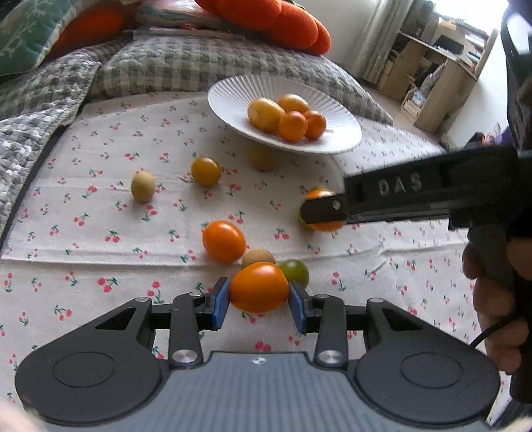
Between the cherry-print cloth and the white ribbed plate, what's closest to the camera? Answer: the cherry-print cloth
Judging by the image, how wide do you think the oval orange fruit is? Answer: about 3.4 centimeters
I'd like the distance from the camera to the oval orange fruit. Answer: about 13.5 centimeters
